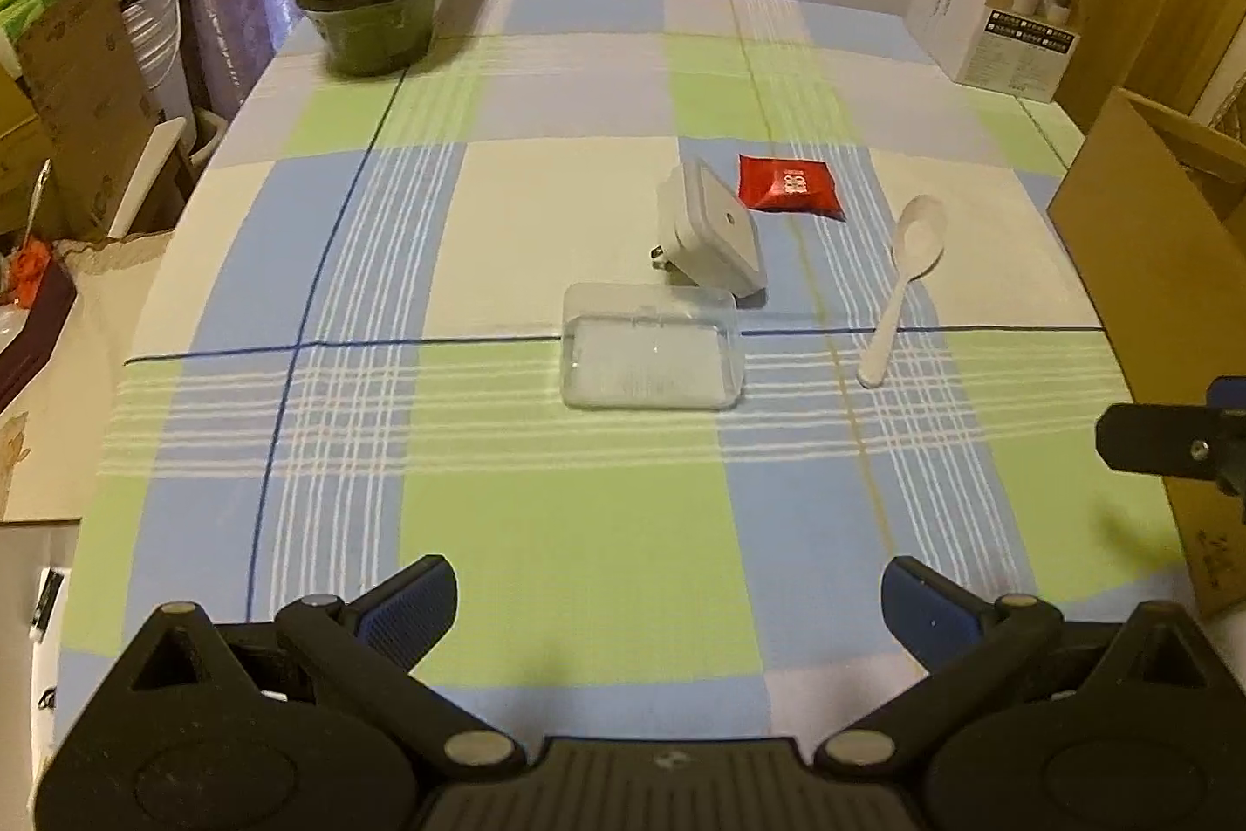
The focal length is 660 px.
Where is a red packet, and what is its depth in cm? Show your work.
Position in the image: (790, 185)
Edges: (738, 181), (835, 191)
Span in the image = √((835 - 738)² + (191 - 181)²) = 98 px
Actual span ≈ 6.3 cm
Distance = focal length · actual span / span in the image = 660 · 6.3 / 98 = 42.4 cm
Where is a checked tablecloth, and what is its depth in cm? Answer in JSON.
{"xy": [544, 512], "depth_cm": 28.0}
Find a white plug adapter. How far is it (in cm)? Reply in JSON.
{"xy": [709, 233], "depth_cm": 31.0}
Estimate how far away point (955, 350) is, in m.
0.358
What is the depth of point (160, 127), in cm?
91.3
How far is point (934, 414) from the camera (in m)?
0.332
